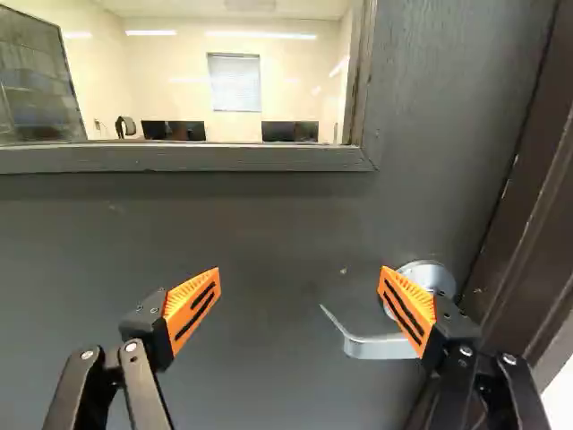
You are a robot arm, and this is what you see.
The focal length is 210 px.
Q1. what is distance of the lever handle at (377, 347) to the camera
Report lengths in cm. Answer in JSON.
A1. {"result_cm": 20}

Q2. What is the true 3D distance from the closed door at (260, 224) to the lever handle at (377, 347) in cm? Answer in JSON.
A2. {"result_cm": 16}

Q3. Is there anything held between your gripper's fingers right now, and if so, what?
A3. No, nothing is held

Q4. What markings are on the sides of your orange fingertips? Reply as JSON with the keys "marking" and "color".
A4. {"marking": "stripes", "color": "black"}

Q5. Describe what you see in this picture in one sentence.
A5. An open gripper with two orange fingertips is in front of a dark door with a silver lever handle and a window looking into a bright room with monitors.

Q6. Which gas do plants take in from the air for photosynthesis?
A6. Carbon dioxide

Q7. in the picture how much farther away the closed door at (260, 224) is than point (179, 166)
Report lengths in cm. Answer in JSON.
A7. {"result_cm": 3}

